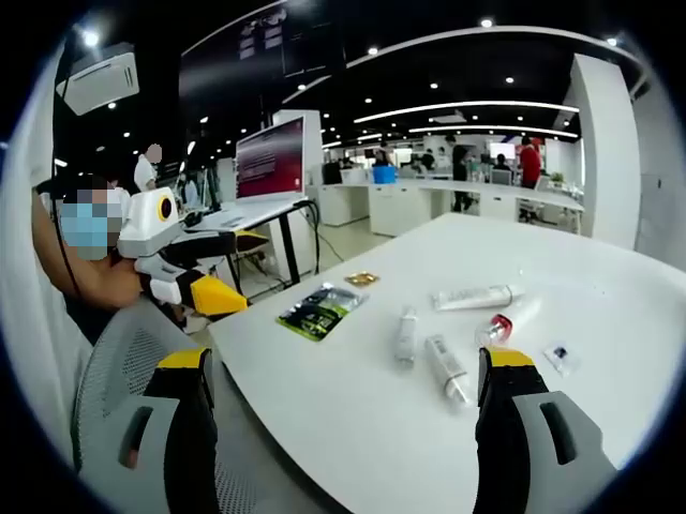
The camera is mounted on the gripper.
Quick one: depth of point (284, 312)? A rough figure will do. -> around 43 centimetres
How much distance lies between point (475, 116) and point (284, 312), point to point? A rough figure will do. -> around 634 centimetres
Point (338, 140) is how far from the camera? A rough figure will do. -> around 495 centimetres
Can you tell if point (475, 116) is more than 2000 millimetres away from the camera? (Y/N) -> Y
